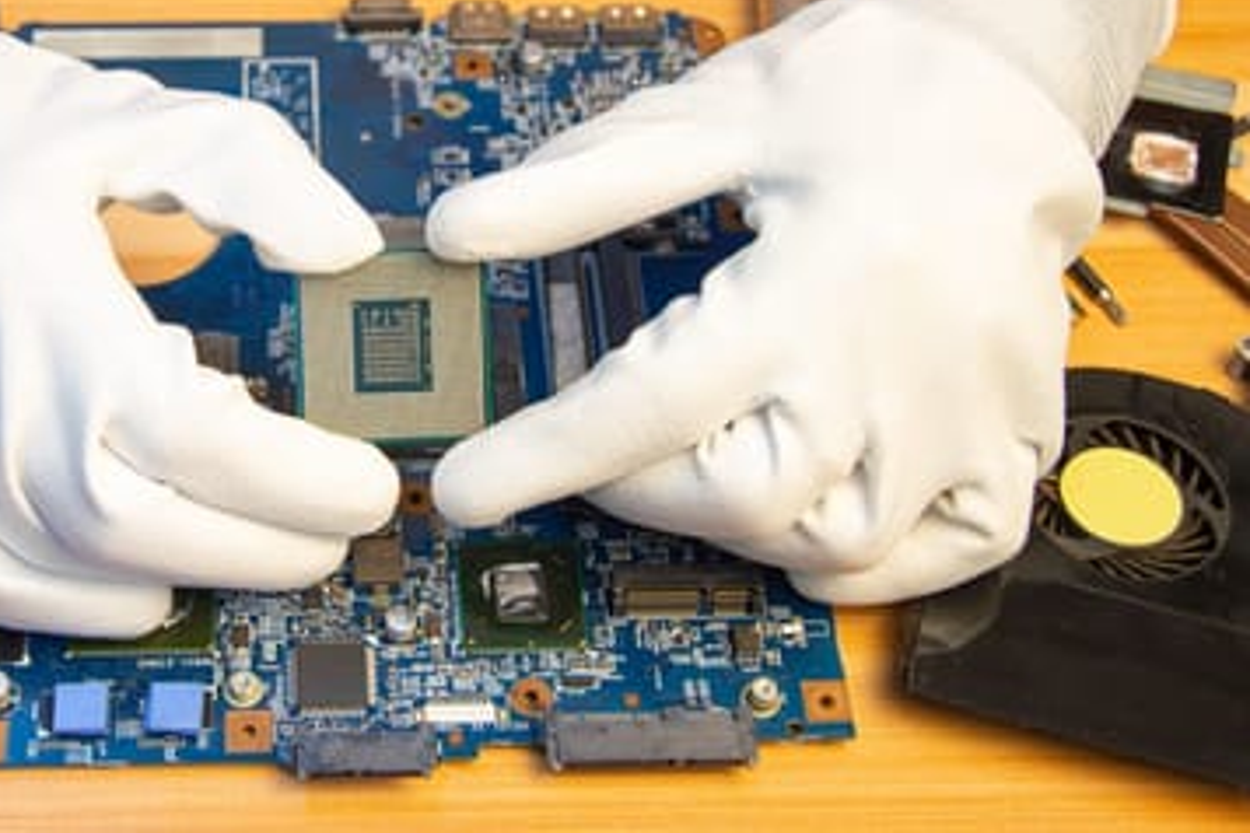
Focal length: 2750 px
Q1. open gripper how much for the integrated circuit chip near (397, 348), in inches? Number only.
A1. 1.4

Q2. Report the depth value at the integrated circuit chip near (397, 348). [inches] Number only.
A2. 20.0

